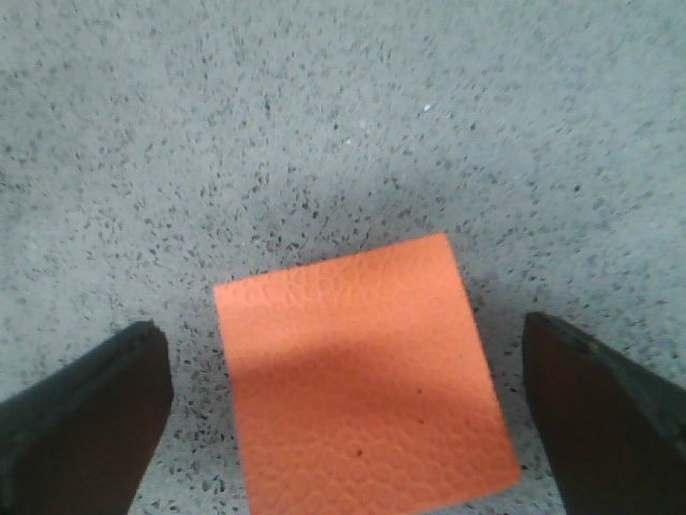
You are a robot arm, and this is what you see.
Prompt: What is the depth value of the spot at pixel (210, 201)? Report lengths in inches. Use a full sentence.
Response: From where the picture was taken, the spot at pixel (210, 201) is about 7.9 in away.

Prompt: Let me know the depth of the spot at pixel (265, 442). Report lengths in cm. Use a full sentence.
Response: The depth of the spot at pixel (265, 442) is 11.6 cm.

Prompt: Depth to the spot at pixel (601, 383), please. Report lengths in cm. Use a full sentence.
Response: The camera sees the spot at pixel (601, 383) at a depth of 8.2 cm.

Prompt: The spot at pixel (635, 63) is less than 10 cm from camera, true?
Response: No

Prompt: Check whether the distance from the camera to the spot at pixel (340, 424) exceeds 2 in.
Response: Yes

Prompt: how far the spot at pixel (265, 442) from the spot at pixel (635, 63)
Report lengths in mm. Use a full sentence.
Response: The direct distance between the spot at pixel (265, 442) and the spot at pixel (635, 63) works out to 208 mm.

